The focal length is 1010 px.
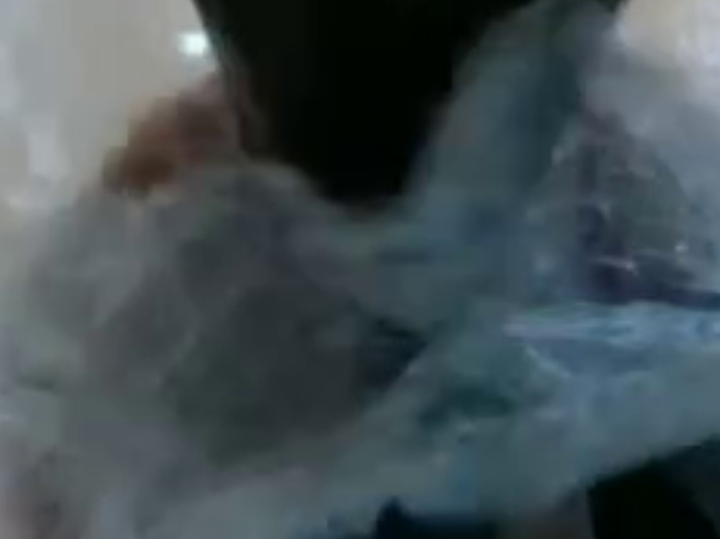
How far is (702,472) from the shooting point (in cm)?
7.7

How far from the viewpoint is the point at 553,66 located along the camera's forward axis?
0.066 metres

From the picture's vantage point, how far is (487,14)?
62 millimetres

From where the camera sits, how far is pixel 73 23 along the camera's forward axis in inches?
7.44

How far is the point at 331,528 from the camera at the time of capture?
75 millimetres

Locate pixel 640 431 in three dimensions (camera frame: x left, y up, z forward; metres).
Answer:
(-0.021, -0.012, 0.073)

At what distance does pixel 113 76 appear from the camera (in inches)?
7.33

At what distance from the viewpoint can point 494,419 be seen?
2.84 inches

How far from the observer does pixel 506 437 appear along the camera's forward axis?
7.2 centimetres

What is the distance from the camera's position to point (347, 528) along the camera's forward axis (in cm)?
7.2

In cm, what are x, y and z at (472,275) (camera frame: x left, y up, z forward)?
(-0.8, 0.0, 7.3)
